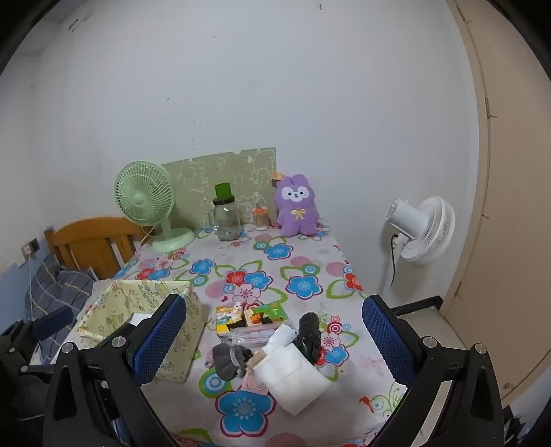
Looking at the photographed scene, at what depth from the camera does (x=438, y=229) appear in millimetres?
550

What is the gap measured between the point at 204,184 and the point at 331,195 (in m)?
0.494

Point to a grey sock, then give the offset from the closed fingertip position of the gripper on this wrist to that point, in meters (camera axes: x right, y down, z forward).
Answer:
[229, 359], offset (-0.065, 0.144, 0.136)

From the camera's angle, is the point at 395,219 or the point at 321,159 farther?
the point at 321,159

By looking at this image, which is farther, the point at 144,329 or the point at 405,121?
the point at 405,121

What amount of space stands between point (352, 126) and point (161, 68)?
2.563ft

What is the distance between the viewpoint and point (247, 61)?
1.860ft

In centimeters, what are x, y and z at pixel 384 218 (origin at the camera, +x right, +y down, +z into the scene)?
(48.4, -7.3, 83.9)

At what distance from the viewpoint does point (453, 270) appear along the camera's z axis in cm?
98.9

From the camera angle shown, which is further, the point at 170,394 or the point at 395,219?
the point at 395,219

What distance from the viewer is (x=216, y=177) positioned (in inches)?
29.99

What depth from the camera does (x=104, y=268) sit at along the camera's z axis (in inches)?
34.83

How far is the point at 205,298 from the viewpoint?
45.0 cm

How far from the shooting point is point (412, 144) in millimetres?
697

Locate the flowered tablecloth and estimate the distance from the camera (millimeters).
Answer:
(303,261), 554 millimeters

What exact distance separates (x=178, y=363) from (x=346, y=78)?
94.5 centimetres

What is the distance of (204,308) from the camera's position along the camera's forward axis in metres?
0.421

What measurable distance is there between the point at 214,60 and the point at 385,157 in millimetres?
762

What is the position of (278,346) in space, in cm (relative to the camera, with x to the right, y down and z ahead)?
(0.7, 16.3, 28.3)
